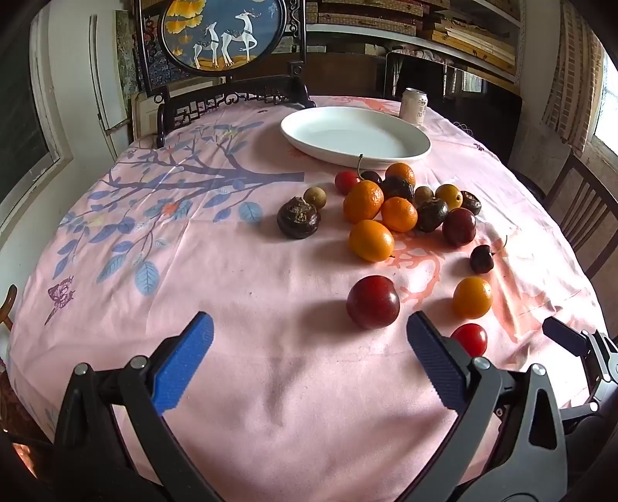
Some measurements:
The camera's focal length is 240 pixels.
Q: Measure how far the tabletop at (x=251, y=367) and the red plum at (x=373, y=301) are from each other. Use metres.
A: approx 0.094 m
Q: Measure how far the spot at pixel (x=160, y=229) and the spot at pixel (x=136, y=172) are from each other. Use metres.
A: approx 0.229 m
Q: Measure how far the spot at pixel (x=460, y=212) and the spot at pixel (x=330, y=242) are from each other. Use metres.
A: approx 0.141 m
